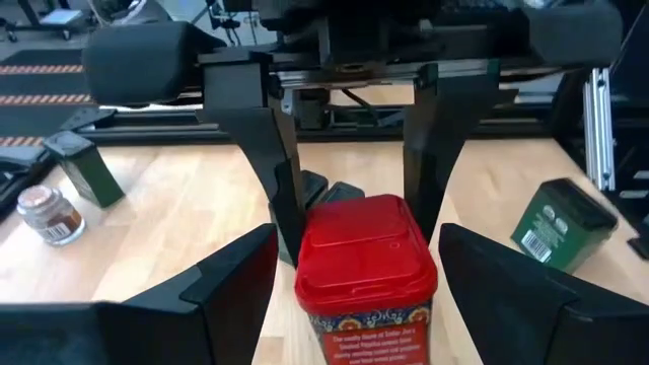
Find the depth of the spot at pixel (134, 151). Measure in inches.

18.8 inches

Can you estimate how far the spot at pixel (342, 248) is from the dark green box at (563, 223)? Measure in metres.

0.258 metres

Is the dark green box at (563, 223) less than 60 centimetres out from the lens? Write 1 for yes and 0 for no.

1

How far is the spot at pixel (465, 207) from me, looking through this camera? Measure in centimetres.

38.5 centimetres

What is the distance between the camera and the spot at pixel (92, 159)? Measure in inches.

14.3 inches

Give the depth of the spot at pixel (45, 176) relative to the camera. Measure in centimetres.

43.6 centimetres

